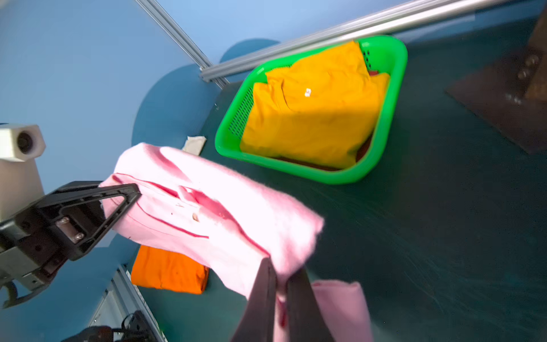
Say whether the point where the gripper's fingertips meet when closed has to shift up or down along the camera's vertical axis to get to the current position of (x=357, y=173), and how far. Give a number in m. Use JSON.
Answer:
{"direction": "up", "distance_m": 0.042}

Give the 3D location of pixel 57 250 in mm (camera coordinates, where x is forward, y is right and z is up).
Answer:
(192, -216, -79)

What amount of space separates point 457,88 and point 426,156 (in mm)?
126

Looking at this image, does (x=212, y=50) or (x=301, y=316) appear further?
(x=212, y=50)

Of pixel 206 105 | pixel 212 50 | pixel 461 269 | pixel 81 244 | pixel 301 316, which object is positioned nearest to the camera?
pixel 301 316

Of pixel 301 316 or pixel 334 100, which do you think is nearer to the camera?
pixel 301 316

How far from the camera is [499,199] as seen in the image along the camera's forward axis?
241mm

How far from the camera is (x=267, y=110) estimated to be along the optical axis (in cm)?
50.4

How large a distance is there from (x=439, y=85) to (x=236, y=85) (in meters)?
0.65

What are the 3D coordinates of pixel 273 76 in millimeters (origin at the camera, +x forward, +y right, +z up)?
(502, 4, 219)

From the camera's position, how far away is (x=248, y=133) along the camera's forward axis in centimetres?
50.4

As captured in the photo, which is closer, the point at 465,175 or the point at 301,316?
the point at 301,316

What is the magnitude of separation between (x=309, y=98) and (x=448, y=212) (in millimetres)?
319

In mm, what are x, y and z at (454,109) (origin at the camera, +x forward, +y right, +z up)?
(314, 300, 87)

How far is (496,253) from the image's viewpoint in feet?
0.73

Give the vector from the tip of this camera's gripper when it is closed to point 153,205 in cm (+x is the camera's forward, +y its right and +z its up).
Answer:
(12.9, -14.4, 0.8)

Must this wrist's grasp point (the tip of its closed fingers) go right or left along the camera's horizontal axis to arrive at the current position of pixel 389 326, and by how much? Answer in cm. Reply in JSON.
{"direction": "right", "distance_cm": 14.4}

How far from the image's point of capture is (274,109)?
49.8cm

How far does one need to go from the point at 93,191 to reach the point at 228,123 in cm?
31.5

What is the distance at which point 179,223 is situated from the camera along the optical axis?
21.3 centimetres

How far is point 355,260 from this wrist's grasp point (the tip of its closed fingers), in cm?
24.9

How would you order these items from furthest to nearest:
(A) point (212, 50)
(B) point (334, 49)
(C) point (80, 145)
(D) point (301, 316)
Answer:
(A) point (212, 50)
(C) point (80, 145)
(B) point (334, 49)
(D) point (301, 316)

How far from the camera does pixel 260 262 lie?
0.298 feet

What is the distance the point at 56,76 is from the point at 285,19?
1.990ft

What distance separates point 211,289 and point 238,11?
2.149ft

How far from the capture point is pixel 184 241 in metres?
0.22

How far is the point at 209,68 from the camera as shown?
0.74 metres
